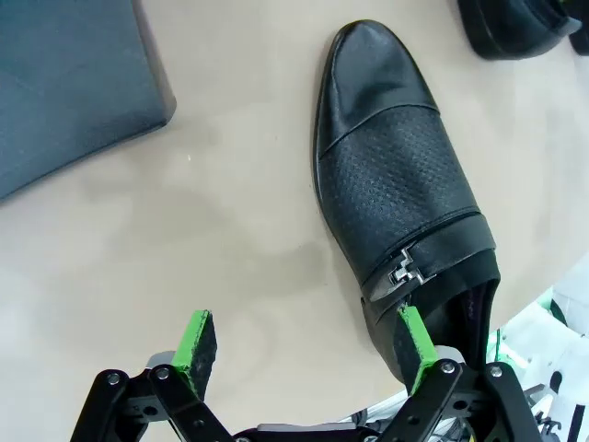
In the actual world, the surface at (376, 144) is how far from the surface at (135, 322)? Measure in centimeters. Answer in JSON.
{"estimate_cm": 20.7}

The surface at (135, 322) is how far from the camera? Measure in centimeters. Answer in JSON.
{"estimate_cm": 21.8}

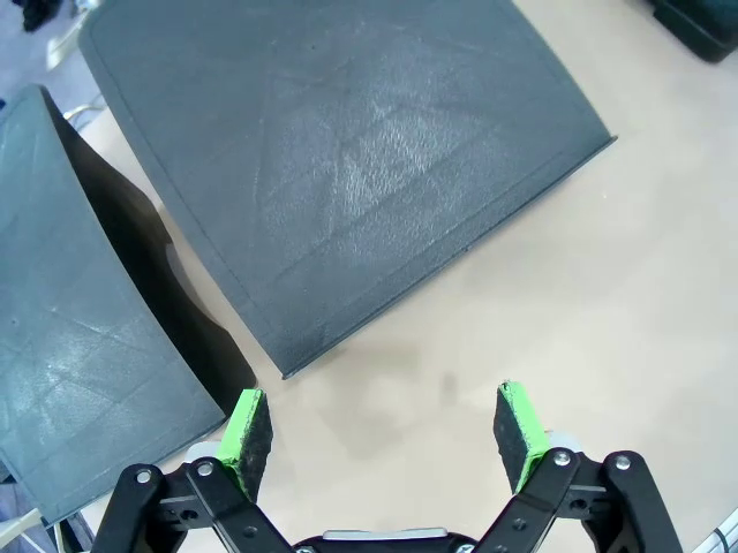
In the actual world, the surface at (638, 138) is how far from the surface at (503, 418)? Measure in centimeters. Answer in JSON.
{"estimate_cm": 23.9}

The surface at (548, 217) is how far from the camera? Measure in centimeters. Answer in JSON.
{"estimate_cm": 24.7}

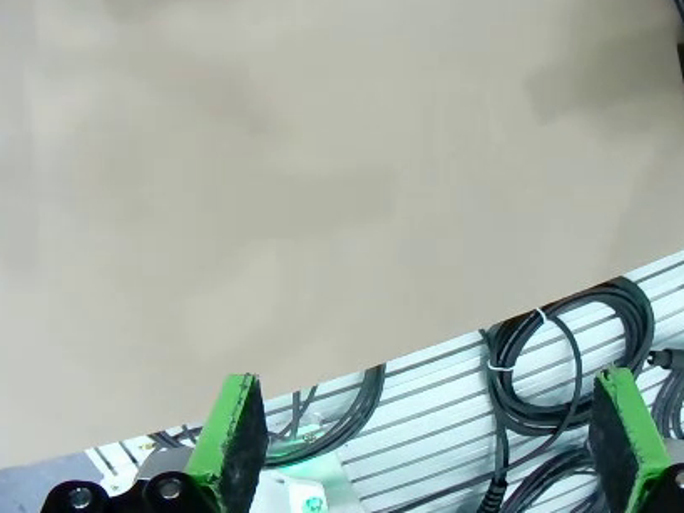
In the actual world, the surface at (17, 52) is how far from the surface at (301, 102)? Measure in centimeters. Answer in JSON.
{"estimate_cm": 14.8}

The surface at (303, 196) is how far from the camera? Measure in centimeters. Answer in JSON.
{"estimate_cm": 30.9}

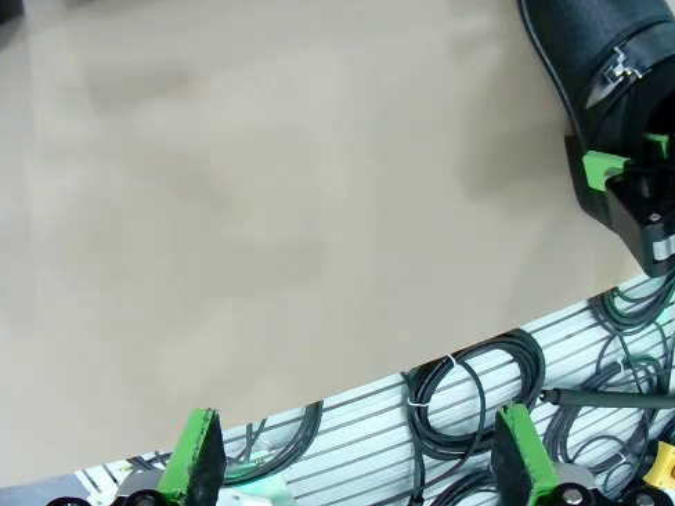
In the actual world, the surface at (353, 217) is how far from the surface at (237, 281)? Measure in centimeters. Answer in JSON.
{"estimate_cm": 8.3}

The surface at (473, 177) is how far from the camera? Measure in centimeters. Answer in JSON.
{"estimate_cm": 31.8}

